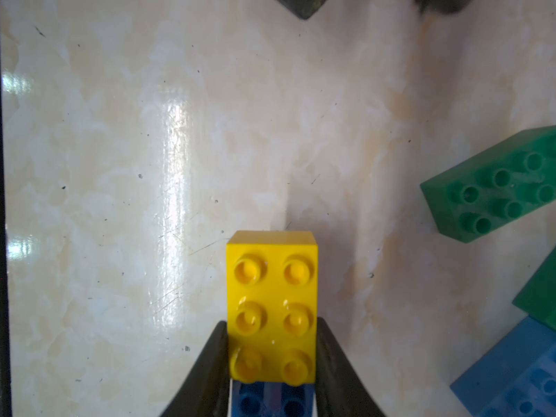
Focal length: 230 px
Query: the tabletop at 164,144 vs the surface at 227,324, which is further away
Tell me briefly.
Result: the tabletop at 164,144
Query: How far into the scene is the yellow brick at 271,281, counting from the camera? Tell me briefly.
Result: Roughly 8.1 centimeters from the viewpoint.
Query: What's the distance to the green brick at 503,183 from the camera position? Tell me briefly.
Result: The green brick at 503,183 sits about 11.6 centimeters away.
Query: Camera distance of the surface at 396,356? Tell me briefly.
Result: Depth: 15.2 centimeters.
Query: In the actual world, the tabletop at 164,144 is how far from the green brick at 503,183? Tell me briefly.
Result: Somewhere around 17.9 centimeters.
